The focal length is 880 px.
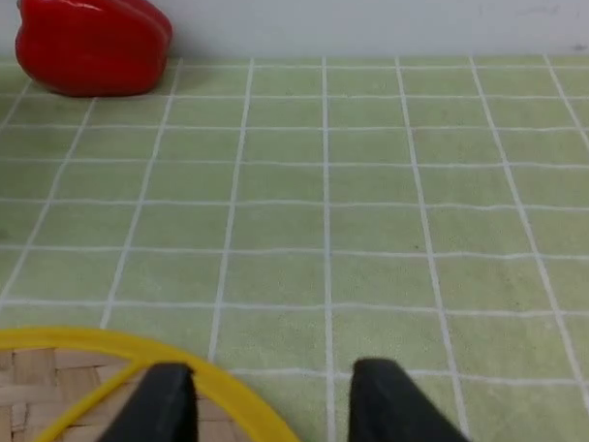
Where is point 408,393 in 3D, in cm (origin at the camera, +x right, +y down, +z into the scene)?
(1.3, 2.0, 10.5)

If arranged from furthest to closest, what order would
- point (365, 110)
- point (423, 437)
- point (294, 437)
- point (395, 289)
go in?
point (365, 110), point (395, 289), point (294, 437), point (423, 437)

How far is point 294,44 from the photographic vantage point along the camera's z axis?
52.4 centimetres

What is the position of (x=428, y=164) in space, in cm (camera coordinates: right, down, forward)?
(6.4, -2.7, 42.5)

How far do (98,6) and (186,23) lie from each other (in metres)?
0.080

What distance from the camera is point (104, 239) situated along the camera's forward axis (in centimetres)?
37.6

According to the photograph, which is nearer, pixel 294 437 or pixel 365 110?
pixel 294 437

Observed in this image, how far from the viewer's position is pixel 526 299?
343 millimetres

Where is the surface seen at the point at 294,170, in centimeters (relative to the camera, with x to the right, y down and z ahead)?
(0.0, -2.4, 42.1)

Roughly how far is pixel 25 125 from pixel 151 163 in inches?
3.29

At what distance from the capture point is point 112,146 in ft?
1.450

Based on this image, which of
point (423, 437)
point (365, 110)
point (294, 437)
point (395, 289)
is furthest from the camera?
point (365, 110)

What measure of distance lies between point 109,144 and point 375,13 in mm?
176

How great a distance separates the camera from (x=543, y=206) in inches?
15.51

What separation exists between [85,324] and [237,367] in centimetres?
6.4

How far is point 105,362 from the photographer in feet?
0.962

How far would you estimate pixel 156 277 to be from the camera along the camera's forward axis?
35.4cm

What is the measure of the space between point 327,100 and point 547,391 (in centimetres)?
22.5

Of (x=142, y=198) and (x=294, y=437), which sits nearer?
(x=294, y=437)

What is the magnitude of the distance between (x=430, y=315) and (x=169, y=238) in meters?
0.116

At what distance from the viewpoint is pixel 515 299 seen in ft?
1.127

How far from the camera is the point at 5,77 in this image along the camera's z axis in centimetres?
50.9

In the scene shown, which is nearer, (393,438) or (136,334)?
(393,438)
